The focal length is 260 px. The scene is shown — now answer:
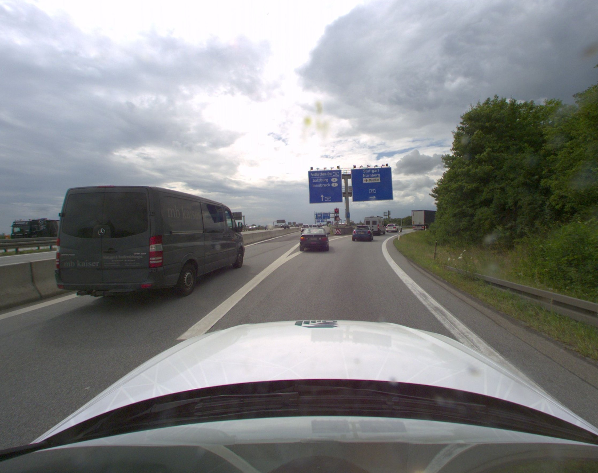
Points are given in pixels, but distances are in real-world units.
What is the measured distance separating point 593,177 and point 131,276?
1129 cm

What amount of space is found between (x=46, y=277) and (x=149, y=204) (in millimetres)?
1683

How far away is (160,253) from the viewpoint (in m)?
4.90

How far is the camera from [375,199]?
43.5 meters

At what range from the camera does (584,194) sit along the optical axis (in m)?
8.22

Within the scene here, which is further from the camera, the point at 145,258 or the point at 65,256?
the point at 145,258

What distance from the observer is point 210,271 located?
7.10m

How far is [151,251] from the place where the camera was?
472 cm

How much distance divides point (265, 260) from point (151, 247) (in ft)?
22.6

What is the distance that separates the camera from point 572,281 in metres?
6.17

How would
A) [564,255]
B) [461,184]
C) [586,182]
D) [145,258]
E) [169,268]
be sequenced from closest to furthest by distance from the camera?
[145,258], [169,268], [564,255], [586,182], [461,184]

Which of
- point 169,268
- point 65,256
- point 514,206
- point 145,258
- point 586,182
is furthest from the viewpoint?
point 514,206

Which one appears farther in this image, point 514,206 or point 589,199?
point 514,206

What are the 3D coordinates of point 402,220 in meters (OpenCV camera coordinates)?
(32.06, -4.95, 77.99)

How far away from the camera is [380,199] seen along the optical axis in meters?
43.5

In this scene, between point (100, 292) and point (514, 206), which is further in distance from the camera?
point (514, 206)

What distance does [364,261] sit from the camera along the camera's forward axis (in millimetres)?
10510

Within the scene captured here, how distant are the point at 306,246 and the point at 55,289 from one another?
11.1 metres

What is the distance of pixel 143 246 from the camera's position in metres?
4.47

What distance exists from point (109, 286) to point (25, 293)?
126 cm

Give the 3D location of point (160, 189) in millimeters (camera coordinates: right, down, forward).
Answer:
(-2674, -918, 5167)

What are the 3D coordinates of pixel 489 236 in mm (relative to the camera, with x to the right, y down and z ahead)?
(9871, -11, 12811)

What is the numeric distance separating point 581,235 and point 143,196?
10215 millimetres
